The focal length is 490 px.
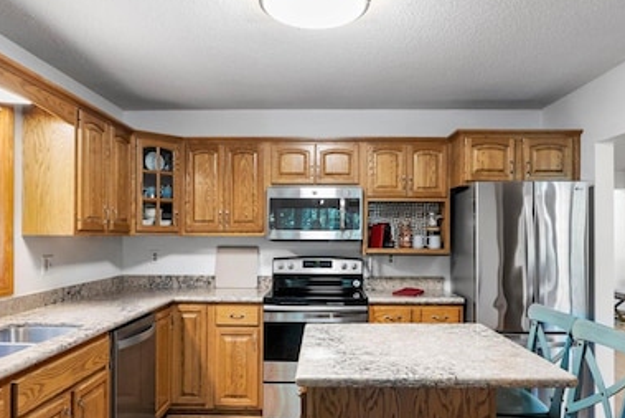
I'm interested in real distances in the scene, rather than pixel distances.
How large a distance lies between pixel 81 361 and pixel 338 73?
2.35 metres

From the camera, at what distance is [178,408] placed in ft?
11.8

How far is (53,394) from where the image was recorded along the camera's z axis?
199cm

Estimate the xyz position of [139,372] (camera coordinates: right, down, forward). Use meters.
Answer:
(-1.05, 0.99, 2.91)

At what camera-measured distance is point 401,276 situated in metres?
4.24

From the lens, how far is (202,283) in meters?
4.30

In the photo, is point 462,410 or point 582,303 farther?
point 582,303

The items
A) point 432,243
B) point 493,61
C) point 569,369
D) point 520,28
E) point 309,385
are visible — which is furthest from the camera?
point 432,243

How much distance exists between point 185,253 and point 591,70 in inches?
134

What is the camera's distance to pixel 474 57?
10.2ft

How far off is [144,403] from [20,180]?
1.56 metres

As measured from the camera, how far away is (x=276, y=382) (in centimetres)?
353

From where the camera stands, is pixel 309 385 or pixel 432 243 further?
pixel 432 243

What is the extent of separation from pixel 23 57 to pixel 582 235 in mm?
3748

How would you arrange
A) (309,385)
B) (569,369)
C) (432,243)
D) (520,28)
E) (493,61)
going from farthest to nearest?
(432,243)
(493,61)
(520,28)
(569,369)
(309,385)

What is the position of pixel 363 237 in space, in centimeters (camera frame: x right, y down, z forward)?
(41, 24, 398)

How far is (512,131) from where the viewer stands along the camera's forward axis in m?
3.67

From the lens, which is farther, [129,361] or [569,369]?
[129,361]

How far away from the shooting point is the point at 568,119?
385 centimetres

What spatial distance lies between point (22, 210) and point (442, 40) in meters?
2.68

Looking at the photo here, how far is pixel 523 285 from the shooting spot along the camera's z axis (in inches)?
131

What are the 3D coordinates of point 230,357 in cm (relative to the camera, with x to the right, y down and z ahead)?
(-62, 112, 359)

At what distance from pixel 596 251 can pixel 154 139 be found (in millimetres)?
3380
